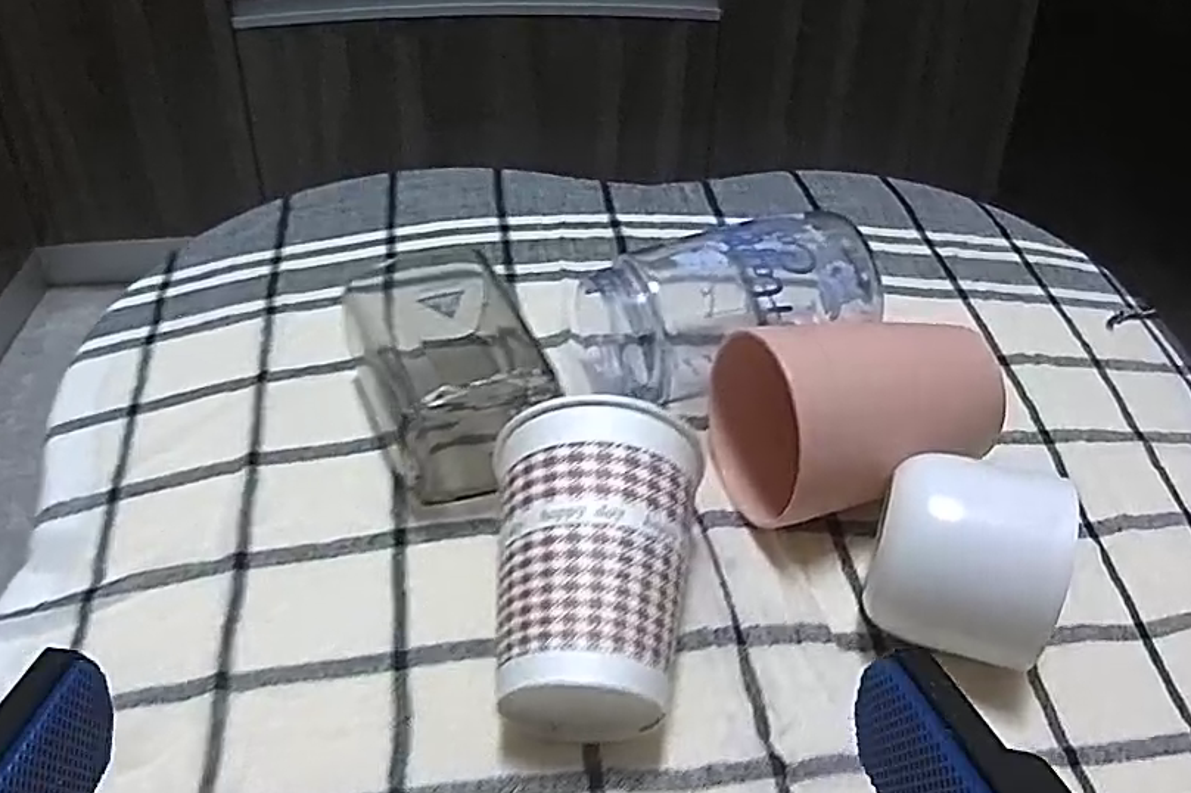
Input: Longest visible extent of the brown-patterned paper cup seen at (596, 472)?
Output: roughly 10.6 cm
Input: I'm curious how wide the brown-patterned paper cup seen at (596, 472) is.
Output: roughly 5.6 cm
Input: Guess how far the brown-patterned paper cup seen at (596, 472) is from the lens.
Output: roughly 27.2 cm
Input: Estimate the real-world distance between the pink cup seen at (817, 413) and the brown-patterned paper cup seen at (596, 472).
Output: roughly 8.1 cm
